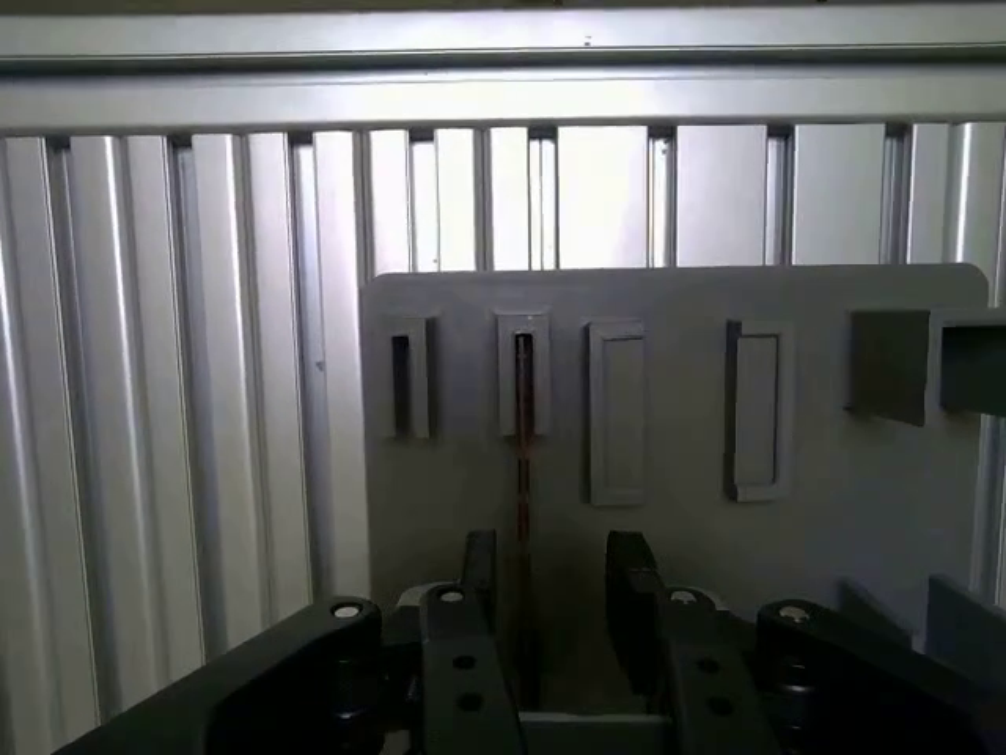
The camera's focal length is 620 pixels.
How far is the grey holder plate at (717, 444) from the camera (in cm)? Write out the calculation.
Physical size ≈ 20.6 cm
Opposite edges: (368, 492), (974, 482)
Size in pixels = √((974 − 368)² + (492 − 482)²) = 606 px
Distance from the camera = focal length × physical size / size in pixels = 620 × 20.6 / 606 = 21.1 cm
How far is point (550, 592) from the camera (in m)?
0.21
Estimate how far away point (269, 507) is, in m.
0.21
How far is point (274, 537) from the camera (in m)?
0.22
